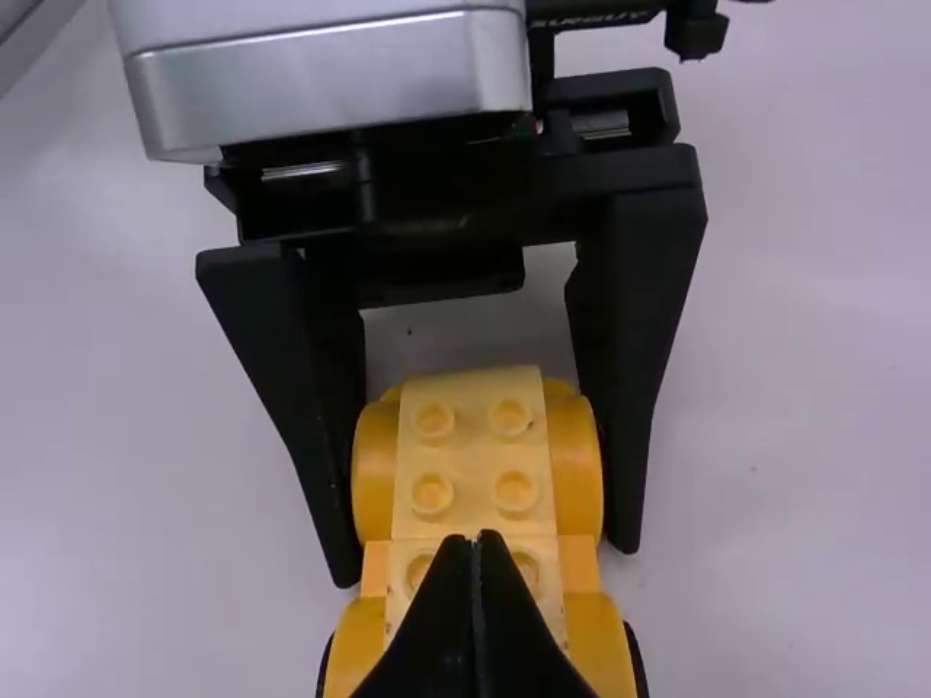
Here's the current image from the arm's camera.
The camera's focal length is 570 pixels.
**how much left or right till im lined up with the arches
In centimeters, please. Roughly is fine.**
left: 2 centimeters

